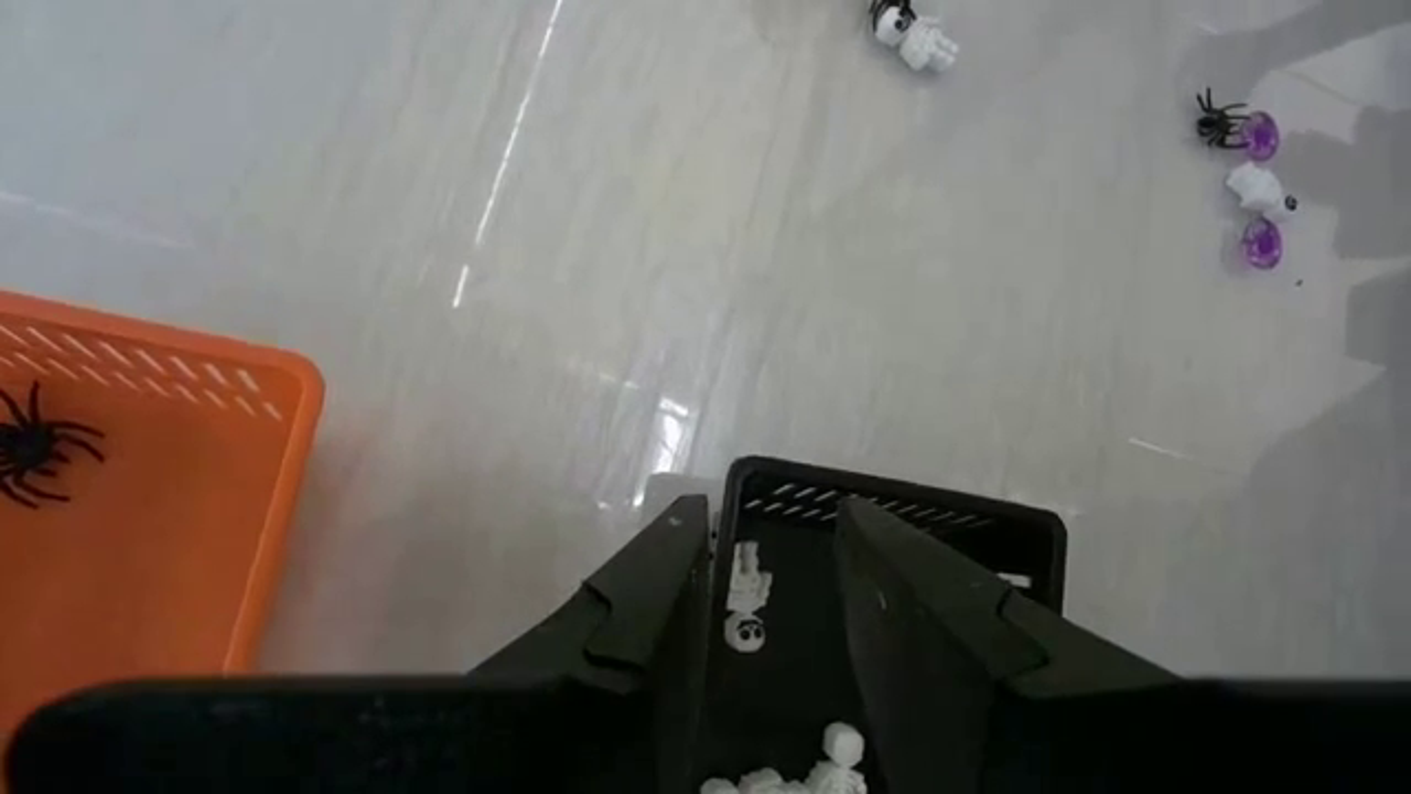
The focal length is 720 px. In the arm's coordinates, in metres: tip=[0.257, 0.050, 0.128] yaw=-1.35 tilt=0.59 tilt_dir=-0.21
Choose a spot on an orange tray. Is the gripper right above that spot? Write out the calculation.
Orange tray: pixel (139, 563)
Spot straight below the gripper: (634, 531)
Error right in the image ≈ -0.138 m
Error up in the image ≈ -0.009 m
Image right, in the arm's axes = (cos(yaw), sin(yaw)) = (cos(-1.35), sin(-1.35)) = (0.219, -0.976)
Image up, in the arm's axes = (-sin(yaw), cos(yaw)) = (0.976, 0.219)
Move = error right * image right + error up * image up = -0.138 * (0.219, -0.976) + (-0.009) * (0.976, 0.219) = (-0.039, 0.133) m
Goal = tip + move = (0.257, 0.050) + (-0.039, 0.133) = (0.218, 0.183) m
Distance to move = sqrt((-0.039)^2 + 0.133^2) = 0.139 m
Lined up (within 0.02 m)? 0.139 >= 0.02, so no
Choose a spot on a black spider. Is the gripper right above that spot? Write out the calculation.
Black spider: pixel (31, 437)
Spot straight below the gripper: (634, 531)
Error right in the image ≈ -0.165 m
Error up in the image ≈ 0.024 m
Image right, in the arm's axes = (cos(yaw), sin(yaw)) = (cos(-1.35), sin(-1.35)) = (0.219, -0.976)
Image up, in the arm's axes = (-sin(yaw), cos(yaw)) = (0.976, 0.219)
Move = error right * image right + error up * image up = -0.165 * (0.219, -0.976) + 0.024 * (0.976, 0.219) = (-0.013, 0.166) m
Goal = tip + move = (0.257, 0.050) + (-0.013, 0.166) = (0.244, 0.216) m
Distance to move = sqrt((-0.013)^2 + 0.166^2) = 0.167 m
Lined up (within 0.02 m)? 0.167 >= 0.02, so no
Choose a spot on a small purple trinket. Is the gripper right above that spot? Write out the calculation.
Small purple trinket: pixel (1262, 241)
Spot straight below the gripper: (634, 531)
Error right in the image ≈ 0.299 m
Error up in the image ≈ 0.136 m
Image right, in the arm's axes = (cos(yaw), sin(yaw)) = (cos(-1.35), sin(-1.35)) = (0.219, -0.976)
Image up, in the arm's axes = (-sin(yaw), cos(yaw)) = (0.976, 0.219)
Move = error right * image right + error up * image up = 0.299 * (0.219, -0.976) + 0.136 * (0.976, 0.219) = (0.198, -0.262) m
Goal = tip + move = (0.257, 0.050) + (0.198, -0.262) = (0.455, -0.212) m
Distance to move = sqrt(0.198^2 + (-0.262)^2) = 0.328 m
Lined up (within 0.02 m)? 0.328 >= 0.02, so no
